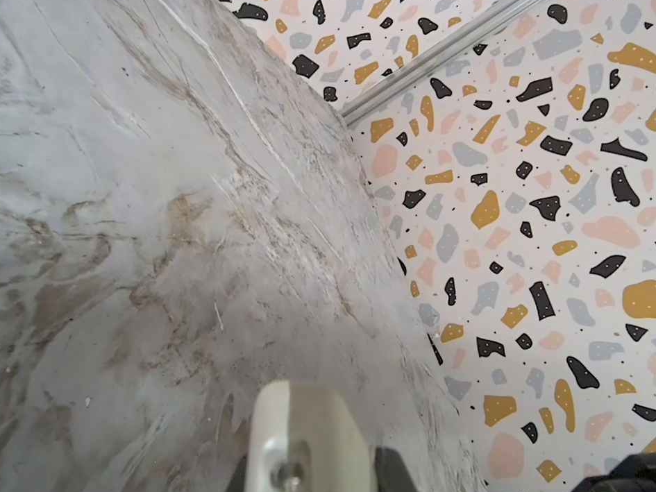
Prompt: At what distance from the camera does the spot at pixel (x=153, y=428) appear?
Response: Judging by eye, the spot at pixel (x=153, y=428) is 23 centimeters from the camera.

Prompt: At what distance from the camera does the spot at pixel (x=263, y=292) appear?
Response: Judging by eye, the spot at pixel (x=263, y=292) is 37 centimeters from the camera.

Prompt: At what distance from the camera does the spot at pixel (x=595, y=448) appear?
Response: Judging by eye, the spot at pixel (x=595, y=448) is 69 centimeters from the camera.

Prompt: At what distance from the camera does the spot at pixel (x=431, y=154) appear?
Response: Judging by eye, the spot at pixel (x=431, y=154) is 85 centimeters from the camera.

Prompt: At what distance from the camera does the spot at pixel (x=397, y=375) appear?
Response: Judging by eye, the spot at pixel (x=397, y=375) is 55 centimeters from the camera.

